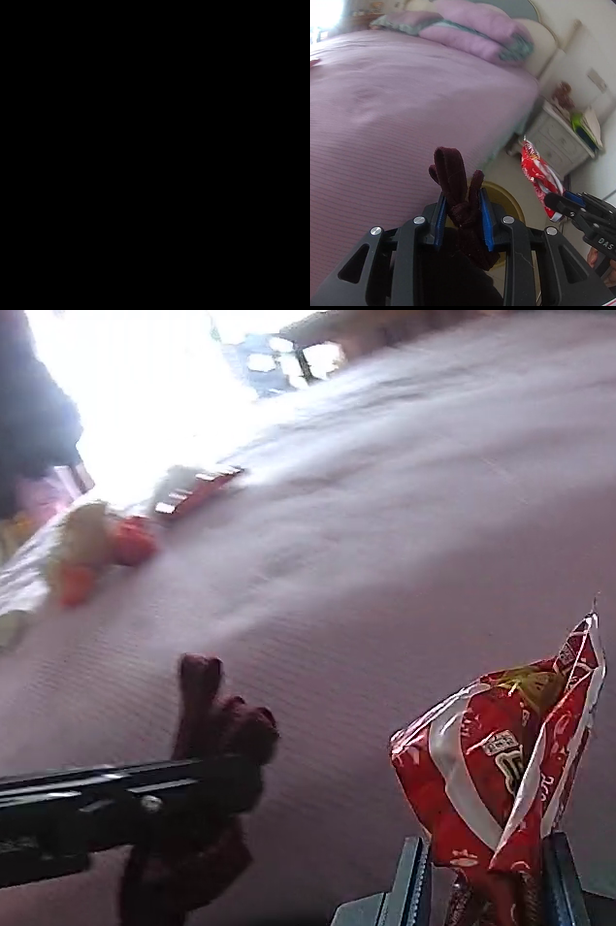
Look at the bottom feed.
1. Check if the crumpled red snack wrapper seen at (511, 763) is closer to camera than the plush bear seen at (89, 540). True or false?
True
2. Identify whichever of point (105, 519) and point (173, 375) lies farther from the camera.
point (173, 375)
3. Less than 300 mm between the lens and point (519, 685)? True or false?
True
